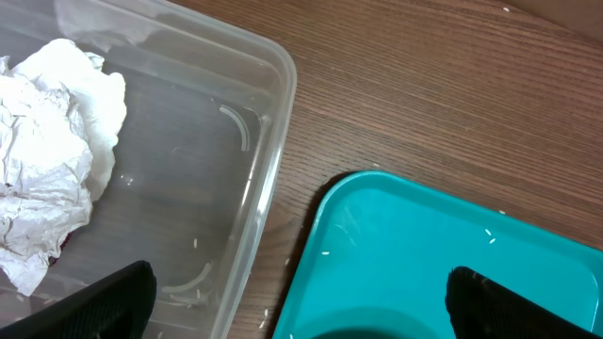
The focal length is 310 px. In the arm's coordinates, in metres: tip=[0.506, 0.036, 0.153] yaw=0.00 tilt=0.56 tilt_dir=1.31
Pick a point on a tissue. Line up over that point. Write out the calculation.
Tissue: pixel (61, 99)
Going straight down, the gripper lands at: (269, 227)
Gap right in the picture ≈ -0.128 m
Gap up in the picture ≈ 0.082 m
Picture right, in the arm's axes = (cos(yaw), sin(yaw)) = (cos(0.00), sin(0.00)) = (1.000, 0.000)
Picture up, in the arm's axes = (-sin(yaw), cos(yaw)) = (0.000, 1.000)
Move = gap right × picture right + gap up × picture up = -0.128 × (1.000, 0.000) + 0.082 × (0.000, 1.000) = (-0.128, 0.082) m
New position = tip + move = (0.506, 0.036) + (-0.128, 0.082) = (0.378, 0.118) m
Distance to move = √((-0.128)² + 0.082²) = 0.152 m
Already lined up (within 0.02 m)? 0.152 ≥ 0.02, so no
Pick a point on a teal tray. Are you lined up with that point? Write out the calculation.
Teal tray: pixel (397, 232)
Going straight down, the gripper lands at: (269, 227)
Gap right in the picture ≈ 0.108 m
Gap up in the picture ≈ -0.004 m
Picture right, in the arm's axes = (cos(yaw), sin(yaw)) = (cos(0.00), sin(0.00)) = (1.000, 0.000)
Picture up, in the arm's axes = (-sin(yaw), cos(yaw)) = (0.000, 1.000)
Move = gap right × picture right + gap up × picture up = 0.108 × (1.000, 0.000) + (-0.004) × (0.000, 1.000) = (0.108, -0.004) m
New position = tip + move = (0.506, 0.036) + (0.108, -0.004) = (0.614, 0.032) m
Distance to move = √(0.108² + (-0.004)²) = 0.108 m
Lined up (within 0.02 m)? 0.108 ≥ 0.02, so no
